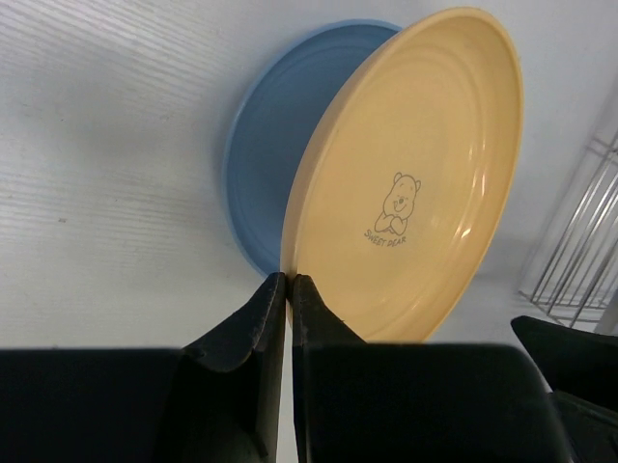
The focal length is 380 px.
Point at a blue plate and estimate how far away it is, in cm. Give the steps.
Pixel: (280, 113)
Opposite edges: (234, 235), (343, 21)
Span in the image = sqrt((343 - 234)^2 + (235 - 21)^2) = 240 px
Real span: about 15.6 cm
Depth = focal length * real span / span in the image = 380 * 15.6 / 240 = 24.7 cm
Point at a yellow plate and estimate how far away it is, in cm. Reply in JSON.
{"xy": [402, 180], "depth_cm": 20.6}
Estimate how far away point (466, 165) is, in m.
0.237
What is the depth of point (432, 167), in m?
0.219
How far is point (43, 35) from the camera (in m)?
0.184
